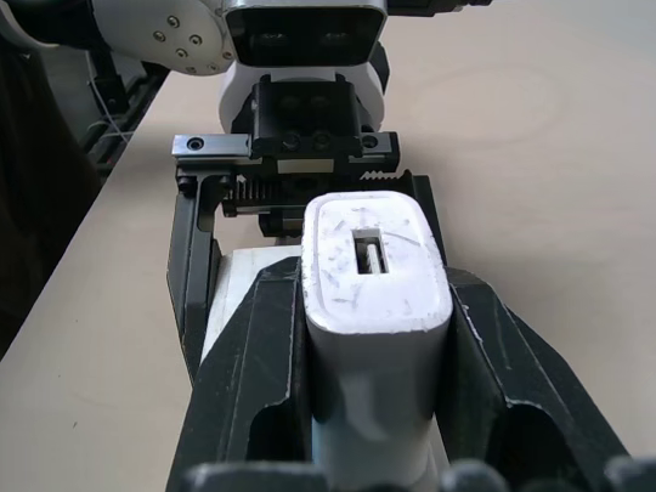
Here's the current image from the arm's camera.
Q: What distance separates the charger located at [369, 287] from the spot at [465, 210]?
A: 186 mm
Q: What distance separates the charger located at [369, 287] from the camera?
A: 75 mm
Q: Work out whether the spot at [204, 50] or the spot at [237, 11] is the more distant one.
A: The spot at [204, 50]
